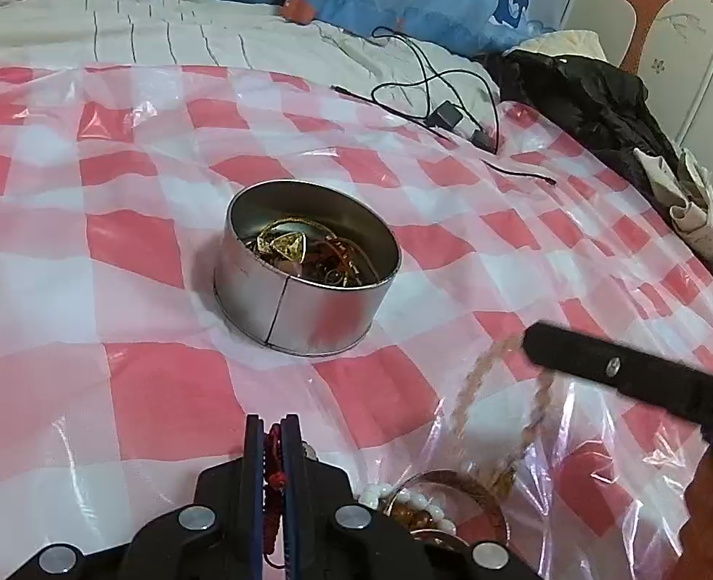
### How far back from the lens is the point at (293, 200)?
Approximately 273 mm.

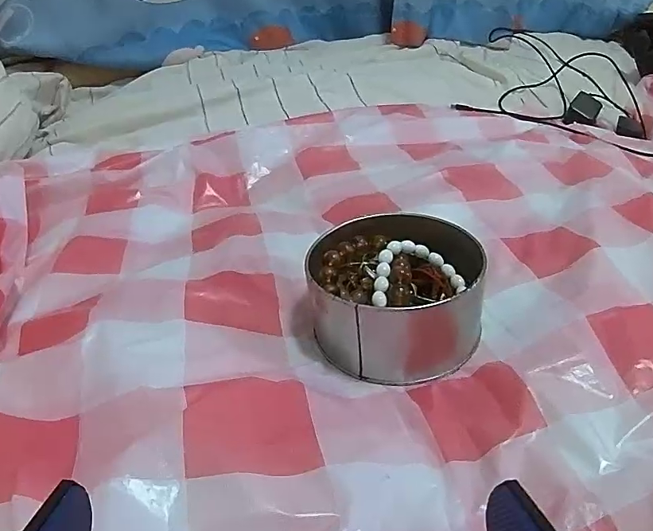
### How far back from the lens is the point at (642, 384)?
Approximately 208 mm.

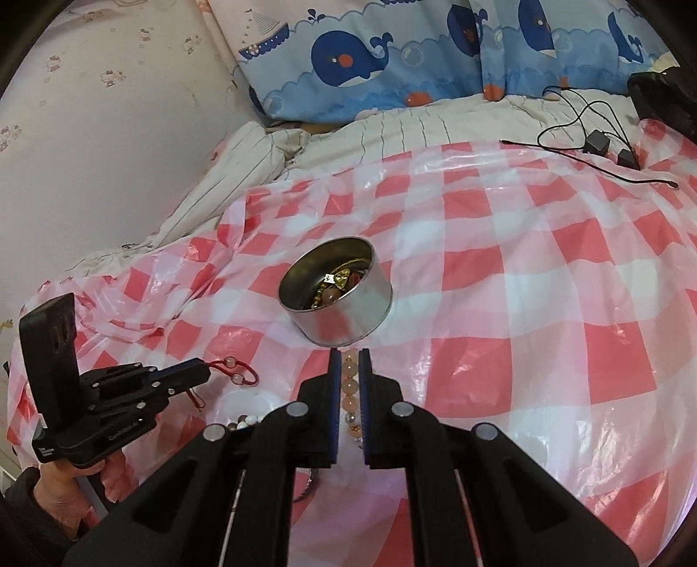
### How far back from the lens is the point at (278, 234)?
Approximately 444 mm.

